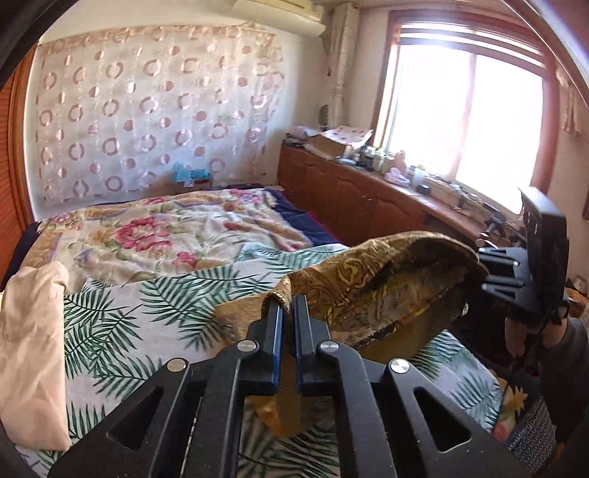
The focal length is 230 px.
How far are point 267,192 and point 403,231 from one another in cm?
85.0

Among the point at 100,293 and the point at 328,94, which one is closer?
the point at 100,293

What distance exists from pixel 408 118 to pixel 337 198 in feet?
3.00

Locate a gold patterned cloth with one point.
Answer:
[386, 279]

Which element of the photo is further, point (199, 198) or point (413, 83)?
point (413, 83)

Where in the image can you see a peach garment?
(29, 331)

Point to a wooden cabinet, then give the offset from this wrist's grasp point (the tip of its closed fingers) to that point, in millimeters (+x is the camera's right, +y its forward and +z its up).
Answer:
(353,199), offset (437, 1346, 361)

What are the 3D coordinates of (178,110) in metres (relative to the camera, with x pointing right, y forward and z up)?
(-0.845, 1.361, 1.044)

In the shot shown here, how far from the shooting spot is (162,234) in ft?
2.72

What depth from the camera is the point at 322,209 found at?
5.743ft

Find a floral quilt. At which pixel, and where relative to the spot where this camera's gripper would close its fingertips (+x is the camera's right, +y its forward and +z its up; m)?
[165,232], offset (-0.509, 0.711, 0.097)

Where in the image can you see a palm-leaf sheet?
[147,305]

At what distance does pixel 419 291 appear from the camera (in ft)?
0.51

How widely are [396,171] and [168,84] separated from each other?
176.3cm

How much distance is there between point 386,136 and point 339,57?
0.85 m

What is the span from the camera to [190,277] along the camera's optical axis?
307mm

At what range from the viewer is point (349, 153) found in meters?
1.57

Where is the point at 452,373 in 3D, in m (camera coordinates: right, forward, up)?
(0.228, 0.219, -0.176)

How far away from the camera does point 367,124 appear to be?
1.64m

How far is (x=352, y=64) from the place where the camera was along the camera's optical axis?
1507 mm

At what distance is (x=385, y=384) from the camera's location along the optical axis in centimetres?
6.0

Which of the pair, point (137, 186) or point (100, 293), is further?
point (137, 186)
